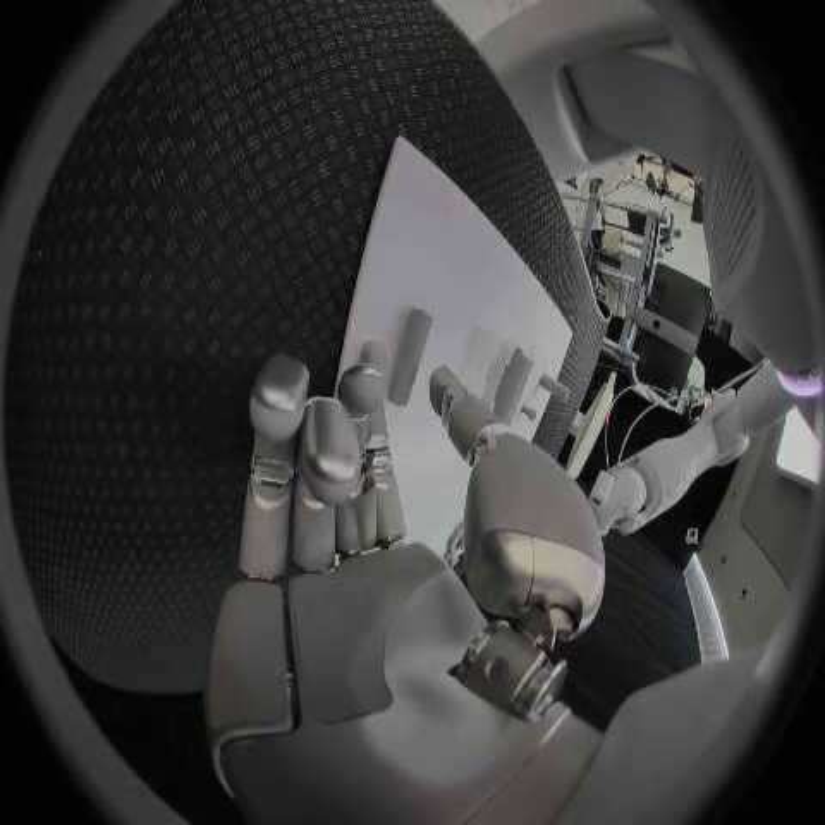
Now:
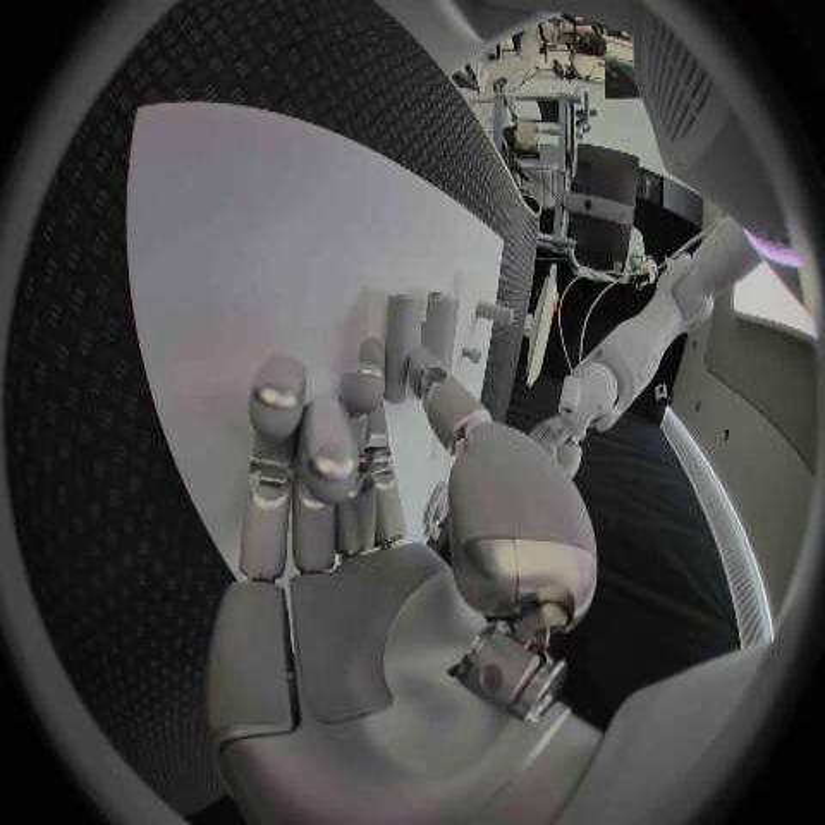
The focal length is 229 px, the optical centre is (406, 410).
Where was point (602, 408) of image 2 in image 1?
[628, 510]
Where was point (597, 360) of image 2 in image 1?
[632, 466]
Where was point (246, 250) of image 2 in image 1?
[428, 263]
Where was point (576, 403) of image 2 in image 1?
[605, 496]
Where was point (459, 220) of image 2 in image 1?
[544, 305]
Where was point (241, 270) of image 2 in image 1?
[422, 273]
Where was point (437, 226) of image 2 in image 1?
[529, 303]
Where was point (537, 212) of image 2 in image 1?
[606, 317]
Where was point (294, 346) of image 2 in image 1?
[432, 337]
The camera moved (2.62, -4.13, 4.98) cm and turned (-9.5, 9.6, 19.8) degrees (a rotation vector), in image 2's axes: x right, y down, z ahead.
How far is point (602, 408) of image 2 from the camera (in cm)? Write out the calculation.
Same point in image 1: (628, 510)
Lens distortion: too large to triangulate
Estimated depth ≈ 31.0 cm
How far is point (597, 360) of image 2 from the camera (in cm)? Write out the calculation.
Same point in image 1: (632, 466)
Lens distortion: too large to triangulate
Estimated depth ≈ 34.0 cm
